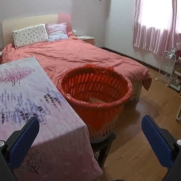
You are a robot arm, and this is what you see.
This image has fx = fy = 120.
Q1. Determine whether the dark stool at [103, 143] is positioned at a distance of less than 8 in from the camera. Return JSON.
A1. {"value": false}

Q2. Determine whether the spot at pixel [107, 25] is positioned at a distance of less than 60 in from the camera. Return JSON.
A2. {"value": false}

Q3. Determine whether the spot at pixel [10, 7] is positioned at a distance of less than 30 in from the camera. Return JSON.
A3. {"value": false}

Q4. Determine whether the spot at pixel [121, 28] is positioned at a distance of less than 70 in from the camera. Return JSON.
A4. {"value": false}

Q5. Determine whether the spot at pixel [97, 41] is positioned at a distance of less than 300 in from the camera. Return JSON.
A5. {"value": true}

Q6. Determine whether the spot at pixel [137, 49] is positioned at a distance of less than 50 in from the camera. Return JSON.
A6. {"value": false}

